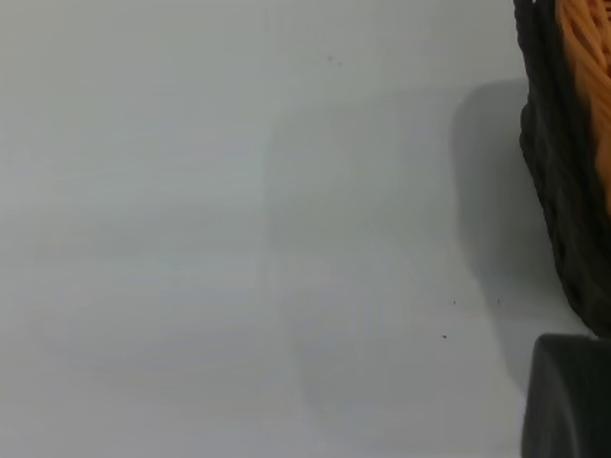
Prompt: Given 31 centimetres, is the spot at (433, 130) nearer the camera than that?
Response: no

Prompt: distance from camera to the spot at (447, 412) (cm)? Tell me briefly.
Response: Somewhere near 43.9 centimetres.

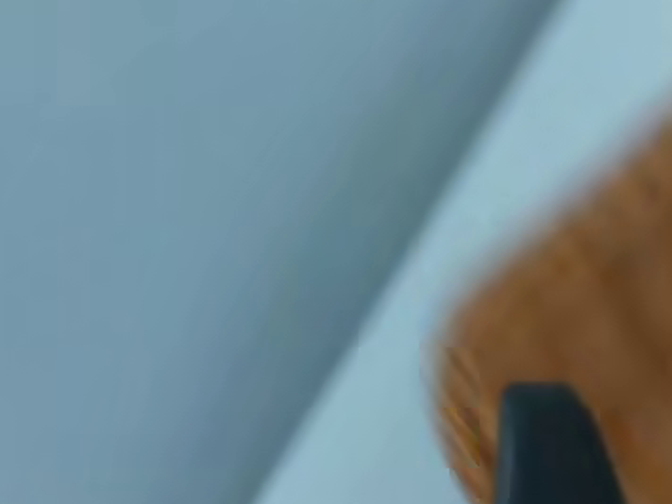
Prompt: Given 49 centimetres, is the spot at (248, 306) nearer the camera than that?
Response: no

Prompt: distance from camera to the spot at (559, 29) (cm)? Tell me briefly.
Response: Somewhere near 76.7 centimetres.

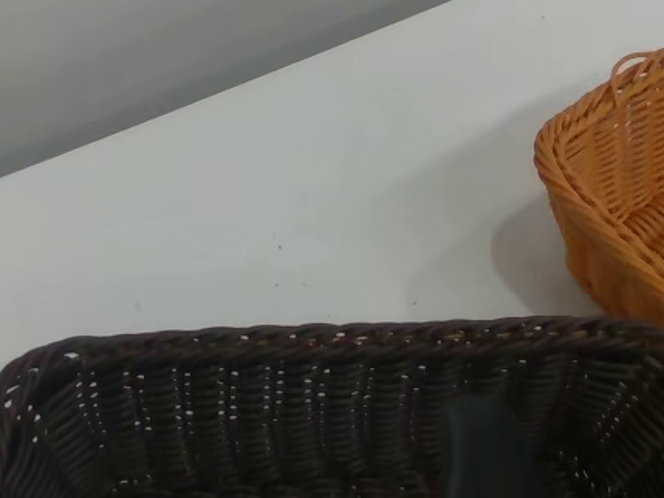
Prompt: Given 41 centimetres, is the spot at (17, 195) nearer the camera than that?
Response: no

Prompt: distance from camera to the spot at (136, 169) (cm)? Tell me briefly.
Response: Somewhere near 59.9 centimetres.

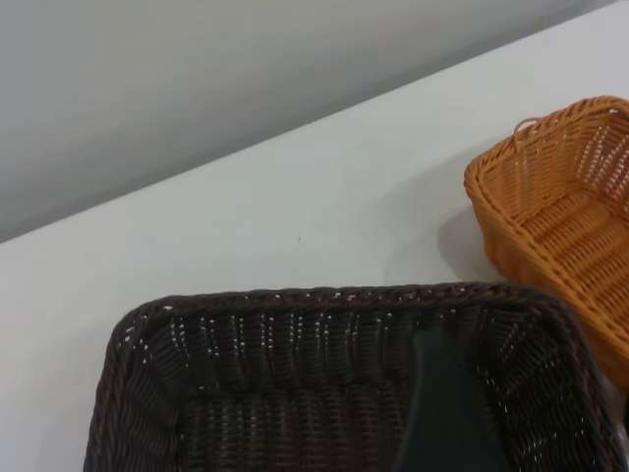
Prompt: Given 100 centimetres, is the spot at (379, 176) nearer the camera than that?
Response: yes

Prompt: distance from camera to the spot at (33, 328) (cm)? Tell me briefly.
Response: Somewhere near 50.5 centimetres.

